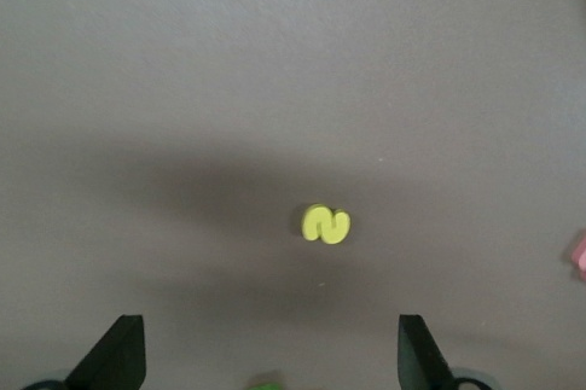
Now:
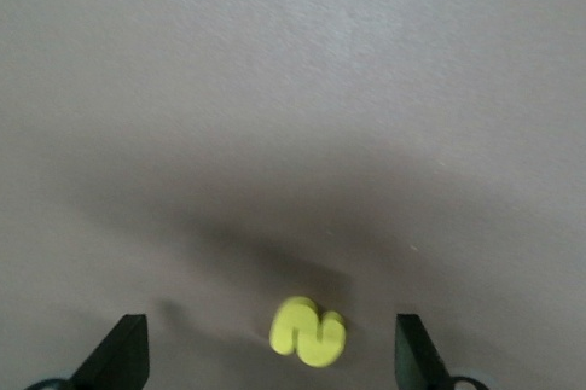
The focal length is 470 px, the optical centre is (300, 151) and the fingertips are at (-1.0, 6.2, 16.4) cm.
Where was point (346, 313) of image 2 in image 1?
[348, 210]
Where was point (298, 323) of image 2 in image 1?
[319, 219]
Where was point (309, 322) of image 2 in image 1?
[327, 217]
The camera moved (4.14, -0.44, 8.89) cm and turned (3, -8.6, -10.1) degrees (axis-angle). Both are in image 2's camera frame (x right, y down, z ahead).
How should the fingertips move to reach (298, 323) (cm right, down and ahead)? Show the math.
In image 1: (319, 219)
Lens distortion: small
Corrected for the turn = (319, 219) rotated by (-3, 8.6, 10.1) degrees = (376, 254)
Parallax in x = 376 − 298 = 78 px
Pixels from centre = 376 − 300 = 76 px
Depth = (focal length × move right − pixels from centre × move ahead) ÷ parallax = (470 × 4.14 − 76 × 8.89) ÷ 78 = (1945.8 − 675.64) ÷ 78 = 1270.16 ÷ 78 = 16.3 cm
Right of the camera = (x − centre x) × depth ÷ focal length = (298 − 300) × 16.3 ÷ 470 = -0.1 cm
Down from the camera = (y − centre y) × depth ÷ focal length = (323 − 151) × 16.3 ÷ 470 = 6.0 cm
Offset = (right, down, depth) − fingertips = (-0.1, 6.0, 16.3) − (-1.0, 6.2, 16.4) = (0.9, -0.2, -0.1) cm
Would closing now pinch that exact spot? yes
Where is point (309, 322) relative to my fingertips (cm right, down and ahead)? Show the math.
In image 1: (327, 217)
Lens distortion: small
Corrected for the turn = (327, 217) rotated by (-3, 8.6, 10.1) degrees = (384, 254)
Parallax in x = 384 − 309 = 75 px
Pixels from centre = 384 − 300 = 84 px
Depth = (focal length × move right − pixels from centre × move ahead) ÷ parallax = (470 × 4.14 − 84 × 8.89) ÷ 75 = (1945.8 − 746.76) ÷ 75 = 1199.04 ÷ 75 = 16.0 cm
Right of the camera = (x − centre x) × depth ÷ focal length = (309 − 300) × 16.0 ÷ 470 = 0.3 cm
Down from the camera = (y − centre y) × depth ÷ focal length = (322 − 151) × 16.0 ÷ 470 = 5.8 cm
Offset = (right, down, depth) − fingertips = (0.3, 5.8, 16.0) − (-1.0, 6.2, 16.4) = (1.3, -0.4, -0.4) cm
Would closing now pinch that exact spot? yes
